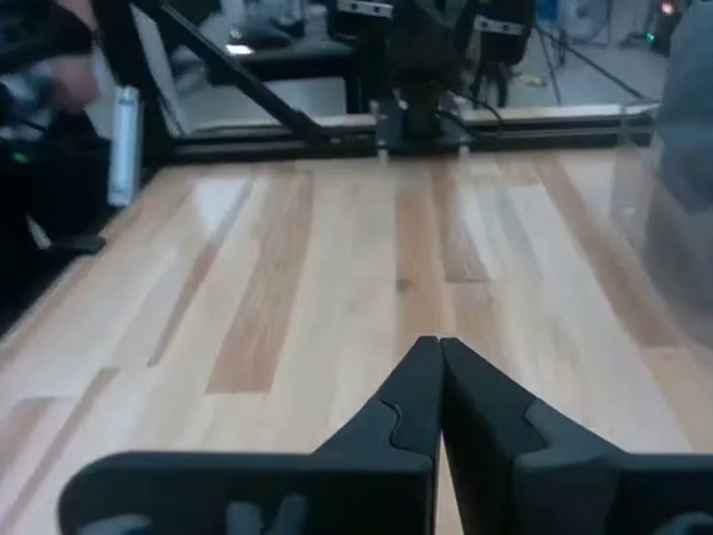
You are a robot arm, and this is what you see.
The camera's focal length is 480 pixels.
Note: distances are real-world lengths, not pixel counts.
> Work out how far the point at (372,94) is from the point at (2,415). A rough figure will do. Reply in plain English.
Best guess: 843 millimeters.
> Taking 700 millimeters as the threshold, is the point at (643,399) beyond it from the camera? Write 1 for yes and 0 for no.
0
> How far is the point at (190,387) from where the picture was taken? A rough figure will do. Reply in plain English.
The camera is 351 millimeters from the point at (190,387).
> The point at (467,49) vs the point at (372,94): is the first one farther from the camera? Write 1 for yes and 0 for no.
0
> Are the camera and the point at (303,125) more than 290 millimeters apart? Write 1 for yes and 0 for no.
1
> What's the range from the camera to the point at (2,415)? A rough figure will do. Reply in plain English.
344 millimeters from the camera.
